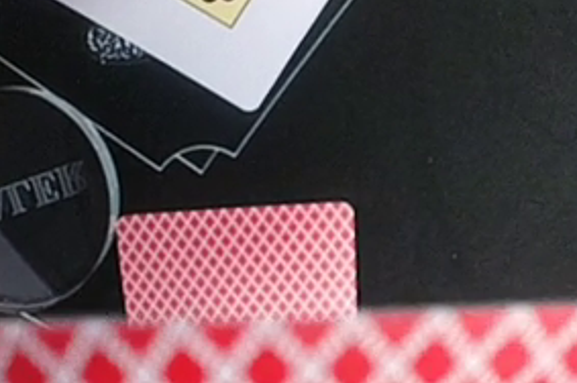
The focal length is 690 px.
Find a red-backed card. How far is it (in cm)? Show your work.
Location: (259, 261)
Endpoints: (122, 272), (356, 260)
Size in the image = √((356 − 122)² + (272 − 260)²) = 234 px
Physical size ≈ 6.3 cm
Distance from the camera = focal length × physical size / size in the image = 690 × 6.3 / 234 = 18.6 cm
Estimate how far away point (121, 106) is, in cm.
16.7
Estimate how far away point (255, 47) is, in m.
0.17
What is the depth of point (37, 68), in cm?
16.1
